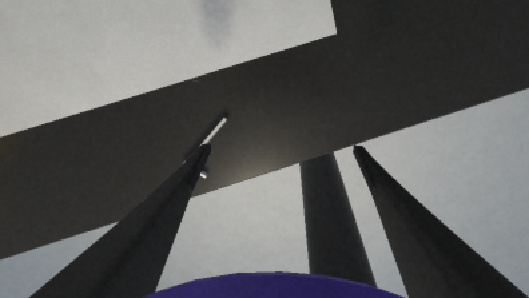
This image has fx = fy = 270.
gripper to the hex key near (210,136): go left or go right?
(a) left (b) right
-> (a)
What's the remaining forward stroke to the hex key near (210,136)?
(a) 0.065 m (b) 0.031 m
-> (b)
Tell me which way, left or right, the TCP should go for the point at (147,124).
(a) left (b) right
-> (a)
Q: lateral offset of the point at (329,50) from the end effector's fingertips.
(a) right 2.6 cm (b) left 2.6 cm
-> (a)
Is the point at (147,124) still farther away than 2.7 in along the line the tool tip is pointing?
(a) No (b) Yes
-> (a)
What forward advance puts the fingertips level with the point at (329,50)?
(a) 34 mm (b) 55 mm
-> (a)
